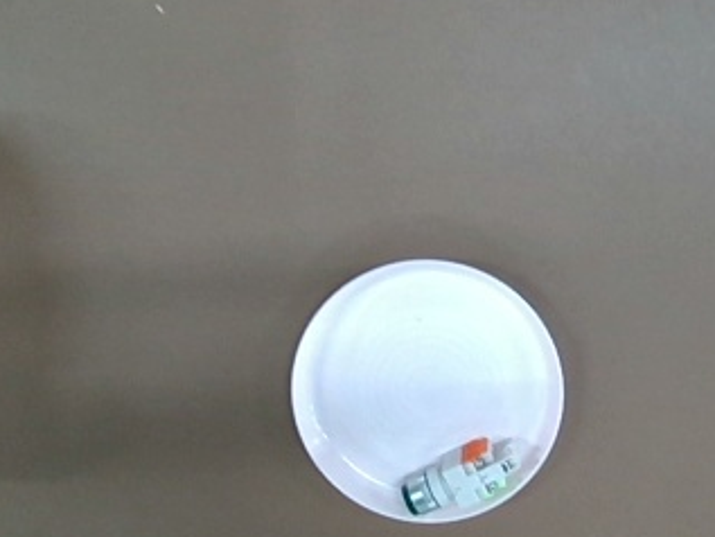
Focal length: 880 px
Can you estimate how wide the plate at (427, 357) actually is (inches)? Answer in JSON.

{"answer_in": 7.3}

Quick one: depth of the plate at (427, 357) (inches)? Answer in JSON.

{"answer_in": 23.7}

